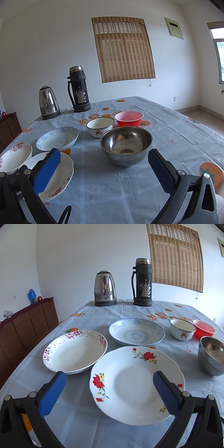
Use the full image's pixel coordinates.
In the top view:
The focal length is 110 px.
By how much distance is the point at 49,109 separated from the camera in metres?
0.69

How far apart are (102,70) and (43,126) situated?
5.559ft

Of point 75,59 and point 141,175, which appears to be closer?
point 141,175

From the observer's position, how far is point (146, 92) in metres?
2.21

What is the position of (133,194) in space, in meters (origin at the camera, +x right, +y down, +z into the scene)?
(0.045, 0.159, 0.157)

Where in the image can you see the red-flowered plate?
(61, 174)

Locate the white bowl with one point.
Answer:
(100,127)

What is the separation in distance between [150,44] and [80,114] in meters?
2.29

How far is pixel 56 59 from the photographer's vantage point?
1.69 metres

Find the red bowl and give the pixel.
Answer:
(129, 118)

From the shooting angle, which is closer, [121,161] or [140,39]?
[121,161]

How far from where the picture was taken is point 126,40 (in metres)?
1.86

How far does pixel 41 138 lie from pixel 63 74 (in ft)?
5.89

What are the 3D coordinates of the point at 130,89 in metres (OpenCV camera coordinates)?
(0.389, -0.458, 2.140)

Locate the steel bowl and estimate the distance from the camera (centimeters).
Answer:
[126,145], 27.8 centimeters

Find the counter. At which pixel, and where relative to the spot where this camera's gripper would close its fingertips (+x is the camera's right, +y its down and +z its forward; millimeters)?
(180, 138), offset (250, 41, 178)

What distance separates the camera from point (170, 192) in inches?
2.14

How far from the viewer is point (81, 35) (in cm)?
164.4

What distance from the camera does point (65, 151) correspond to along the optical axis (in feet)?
1.03

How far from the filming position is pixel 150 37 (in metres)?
1.89

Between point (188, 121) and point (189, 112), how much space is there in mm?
2863

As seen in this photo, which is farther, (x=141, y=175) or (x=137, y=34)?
(x=137, y=34)
